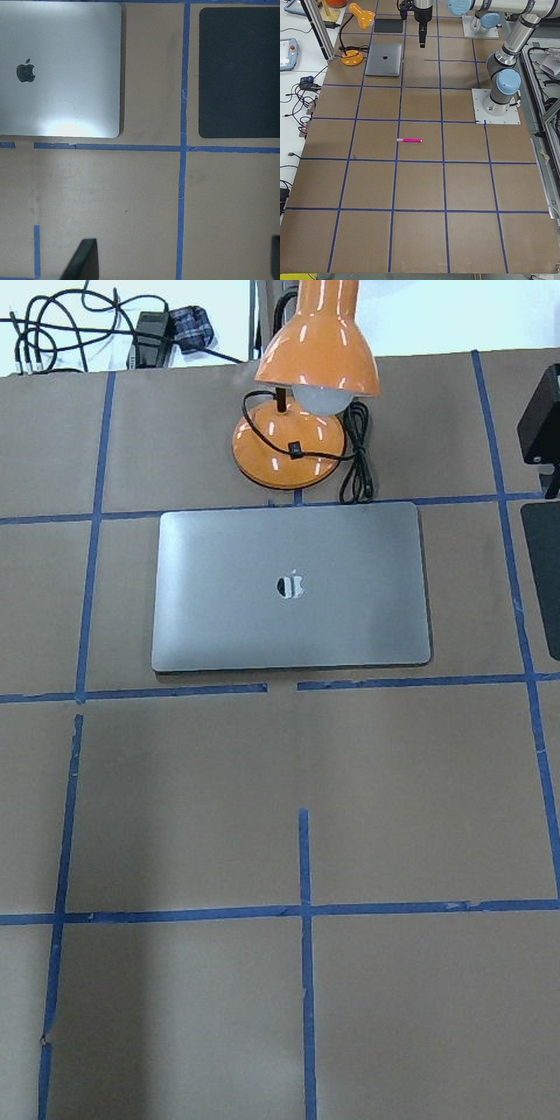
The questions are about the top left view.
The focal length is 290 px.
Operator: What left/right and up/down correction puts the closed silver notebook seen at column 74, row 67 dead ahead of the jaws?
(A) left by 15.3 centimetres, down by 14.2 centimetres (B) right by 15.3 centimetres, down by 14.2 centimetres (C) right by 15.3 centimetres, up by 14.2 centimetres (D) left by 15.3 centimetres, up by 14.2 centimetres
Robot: (D) left by 15.3 centimetres, up by 14.2 centimetres
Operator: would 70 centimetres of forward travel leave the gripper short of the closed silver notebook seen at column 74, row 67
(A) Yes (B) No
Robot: (B) No
